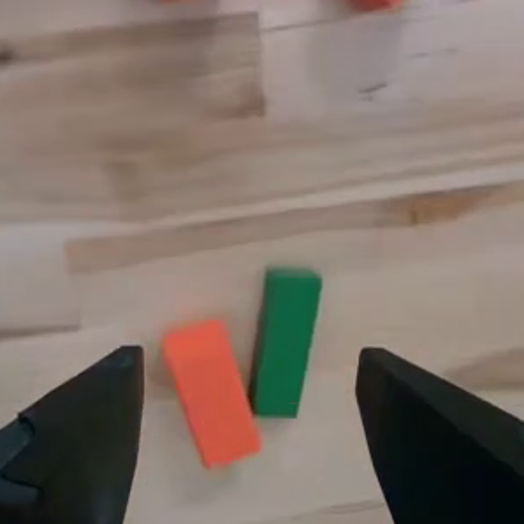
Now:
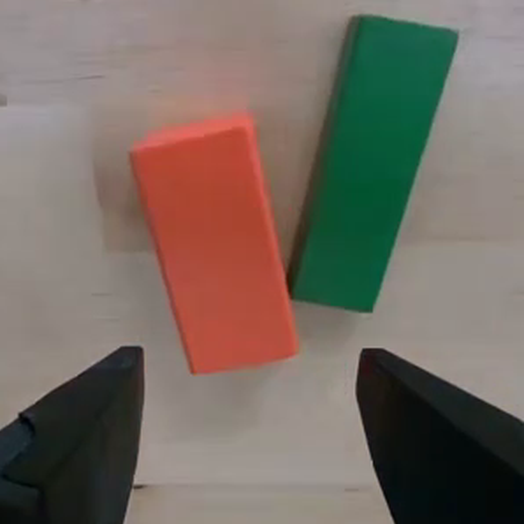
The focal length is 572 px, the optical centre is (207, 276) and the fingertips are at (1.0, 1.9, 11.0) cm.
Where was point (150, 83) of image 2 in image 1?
[164, 311]
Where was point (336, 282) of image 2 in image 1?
[276, 404]
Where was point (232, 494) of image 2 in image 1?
out of view
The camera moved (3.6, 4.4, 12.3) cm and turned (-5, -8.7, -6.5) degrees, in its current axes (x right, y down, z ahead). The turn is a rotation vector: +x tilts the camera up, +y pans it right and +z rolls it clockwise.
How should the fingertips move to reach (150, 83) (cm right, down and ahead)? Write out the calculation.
Match in image 1: (164, 311)
Lens distortion: small
Corrected for the turn = (164, 311) rotated by (5, 8.7, 6.5) degrees = (250, 261)
Parallax in y = 261 - 83 = 178 px
Pixels from centre = 261 - 276 = -15 px
Depth = (focal length · move down - pixels from centre · move ahead) / parallax = (572 · 4.4 - (-15) · 12.3) / 178 = (2516.8 - (-184.5)) / 178 = 2701.3 / 178 = 15.2 cm
Right of the camera = (x - centre x) · depth / focal length = (150 - 207) · 15.2 / 572 = -1.5 cm
Down from the camera = (y - centre y) · depth / focal length = (83 - 276) · 15.2 / 572 = -5.1 cm
From the fingertips = (right, down, depth) - fingertips = (-1.5, -5.1, 15.2) - (1.0, 1.9, 11.0) = (-2.5, -7.0, 4.2) cm
Would the fingertips close on that exact spot? no
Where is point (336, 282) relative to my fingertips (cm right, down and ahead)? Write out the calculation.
Match in image 1: (276, 404)
Lens distortion: small
Corrected for the turn = (276, 404) rotated by (5, 8.7, 6.5) degrees = (352, 367)
Parallax in y = 367 - 282 = 85 px
Pixels from centre = 367 - 276 = 91 px
Depth = (focal length · move down - pixels from centre · move ahead) / parallax = (572 · 4.4 - 91 · 12.3) / 85 = (2516.8 - 1119.3) / 85 = 1397.5 / 85 = 16.4 cm
Right of the camera = (x - centre x) · depth / focal length = (336 - 207) · 16.4 / 572 = 3.7 cm
Down from the camera = (y - centre y) · depth / focal length = (282 - 276) · 16.4 / 572 = 0.2 cm
From the fingertips = (right, down, depth) - fingertips = (3.7, 0.2, 16.4) - (1.0, 1.9, 11.0) = (2.7, -1.7, 5.4) cm
Would the fingertips close on that exact spot? no
